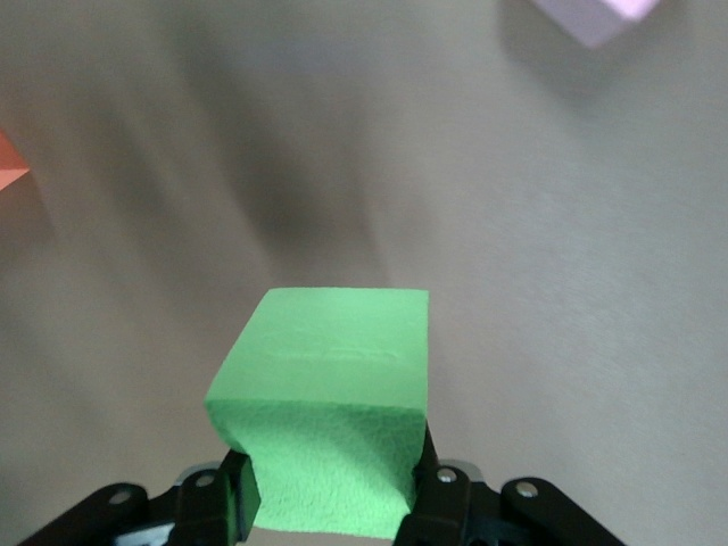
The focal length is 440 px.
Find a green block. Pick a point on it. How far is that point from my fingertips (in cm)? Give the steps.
Where the fingertips would meet: at (337, 435), depth ≈ 16.4 cm
Green block: at (316, 393), depth ≈ 11.0 cm
Ahead = object depth - fingertip depth = 11.0 - 16.4 = -5.4 cm
Right of the fingertips ≈ -0.2 cm
Down from the fingertips ≈ -3.0 cm
Straight-line distance = sqrt(ahead^2 + right^2 + down^2) = sqrt((-5.4)^2 + (-0.2)^2 + (-3.0)^2) = 6.2 cm
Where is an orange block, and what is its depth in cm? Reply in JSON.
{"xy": [14, 165], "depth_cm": 28.2}
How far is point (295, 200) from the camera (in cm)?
26.7
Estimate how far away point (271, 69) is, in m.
0.247
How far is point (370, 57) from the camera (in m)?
0.236
